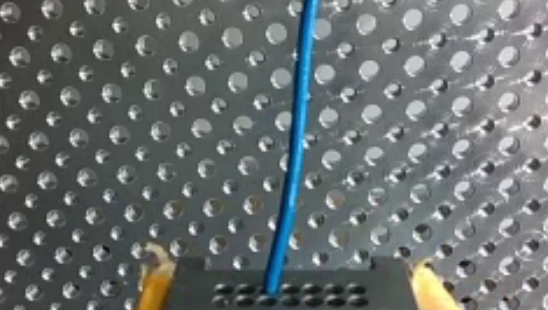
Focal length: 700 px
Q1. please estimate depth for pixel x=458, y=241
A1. approx. 33.5 cm

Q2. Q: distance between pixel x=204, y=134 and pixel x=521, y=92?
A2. approx. 14.5 cm

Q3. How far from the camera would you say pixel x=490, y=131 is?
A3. approx. 31.9 cm

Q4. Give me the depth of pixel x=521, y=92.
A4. approx. 31.3 cm

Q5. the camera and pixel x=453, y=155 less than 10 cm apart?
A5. no

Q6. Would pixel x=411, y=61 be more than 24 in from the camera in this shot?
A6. no

